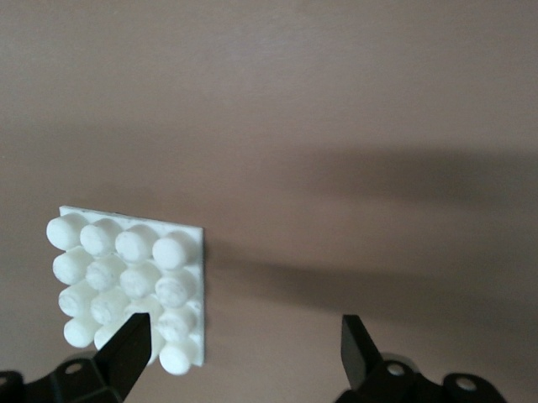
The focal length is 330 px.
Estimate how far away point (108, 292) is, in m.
0.256
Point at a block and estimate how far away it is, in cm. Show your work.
Pixel: (123, 266)
Edge pixels: (60, 281), (203, 302)
Size in the image = √((203 - 60)² + (302 - 281)²) = 145 px
Real size ≈ 11.6 cm
Distance = focal length × real size / size in the image = 330 × 11.6 / 145 = 26.4 cm
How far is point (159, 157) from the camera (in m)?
0.234
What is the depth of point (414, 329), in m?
0.221
